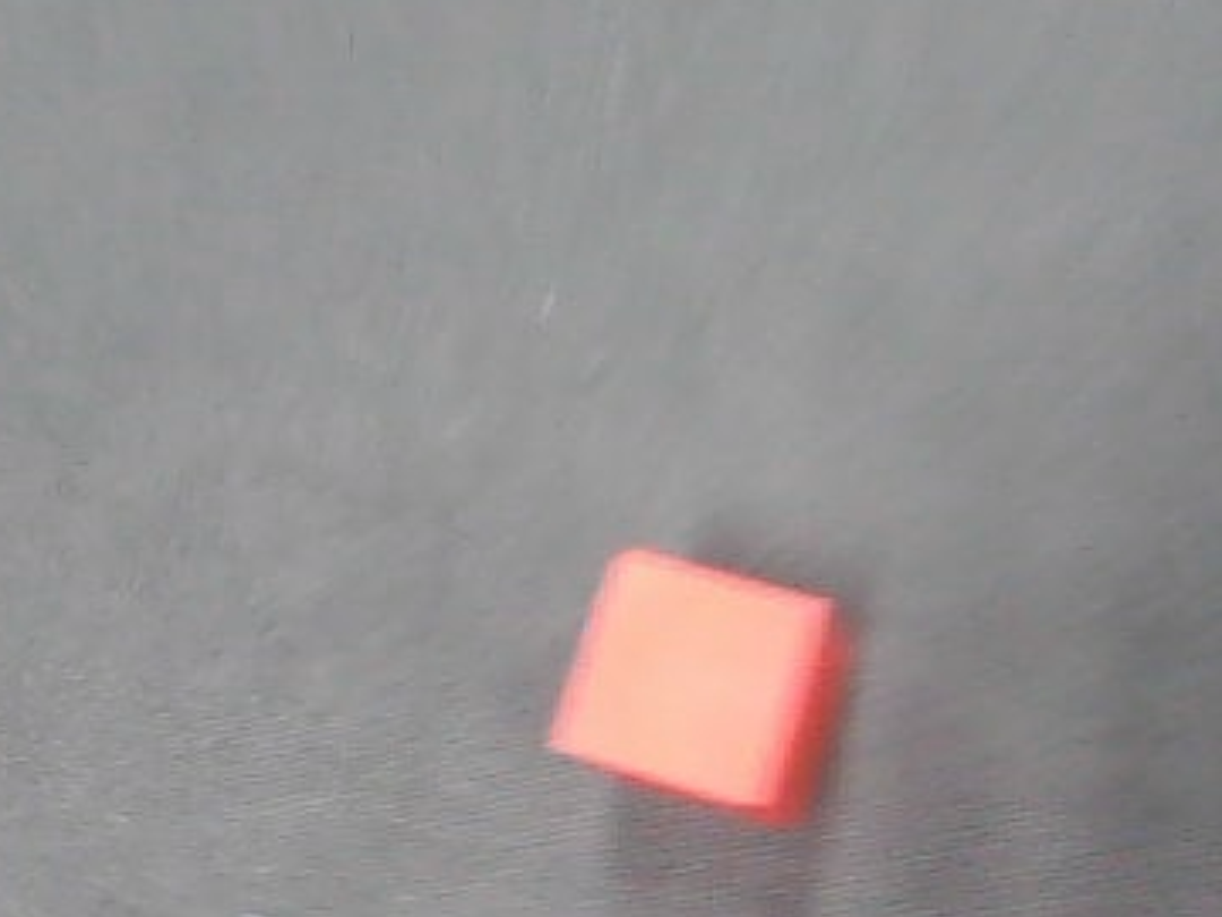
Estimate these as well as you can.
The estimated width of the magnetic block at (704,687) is 4.3cm.
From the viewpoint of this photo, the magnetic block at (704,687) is 26.3cm away.
